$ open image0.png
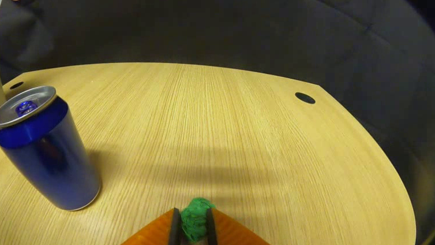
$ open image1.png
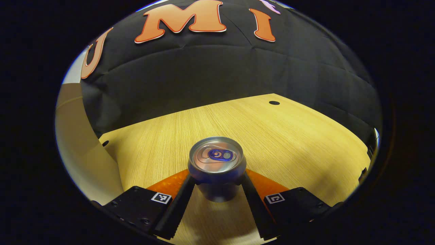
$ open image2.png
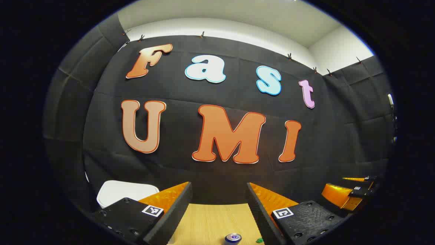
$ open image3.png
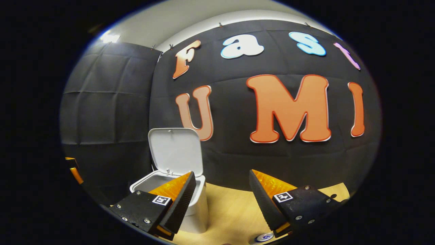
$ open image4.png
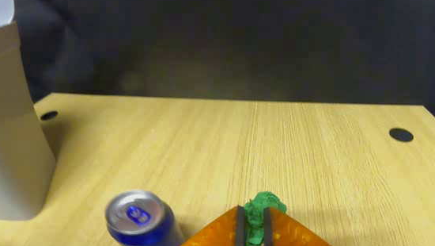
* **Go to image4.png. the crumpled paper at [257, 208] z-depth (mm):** 154
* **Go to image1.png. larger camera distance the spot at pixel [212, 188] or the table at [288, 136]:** table at [288, 136]
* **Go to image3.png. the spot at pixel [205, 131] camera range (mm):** 525
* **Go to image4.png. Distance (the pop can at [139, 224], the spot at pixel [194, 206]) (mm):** 142
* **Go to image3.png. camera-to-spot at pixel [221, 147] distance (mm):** 494
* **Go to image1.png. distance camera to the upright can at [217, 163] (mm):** 102
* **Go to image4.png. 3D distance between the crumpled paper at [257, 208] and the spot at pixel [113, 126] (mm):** 390
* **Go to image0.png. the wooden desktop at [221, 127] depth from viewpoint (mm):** 244
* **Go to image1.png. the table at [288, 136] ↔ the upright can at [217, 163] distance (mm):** 269
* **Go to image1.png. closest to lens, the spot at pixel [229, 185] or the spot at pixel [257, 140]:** spot at pixel [229, 185]
